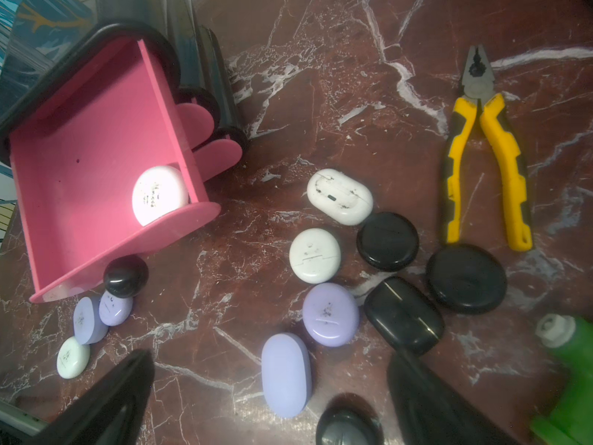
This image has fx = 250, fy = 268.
Looking at point (x=393, y=229) and point (x=310, y=227), the one further back is point (x=310, y=227).
Looking at point (x=376, y=87) and point (x=352, y=284), the camera sits closer to point (x=352, y=284).
Along the camera's viewing axis, point (x=7, y=402) is 0.347 metres out.
Along the camera's viewing axis, point (x=94, y=72) is 0.193 metres out.
The depth of point (x=137, y=83) is 0.209 metres.
